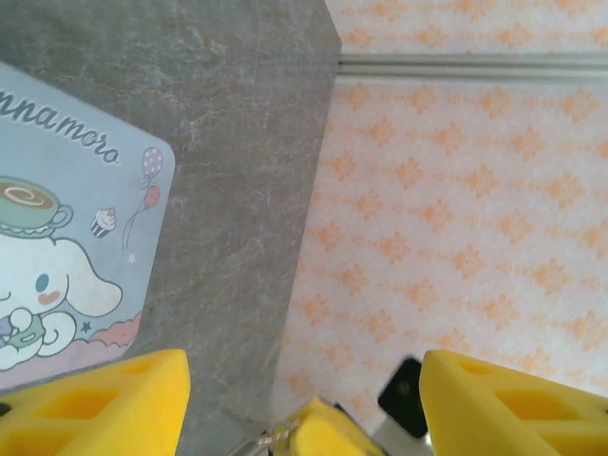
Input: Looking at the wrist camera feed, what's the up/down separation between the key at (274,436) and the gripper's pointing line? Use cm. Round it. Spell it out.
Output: ten centimetres down
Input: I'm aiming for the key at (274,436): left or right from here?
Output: left
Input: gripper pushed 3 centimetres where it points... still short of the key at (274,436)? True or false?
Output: true
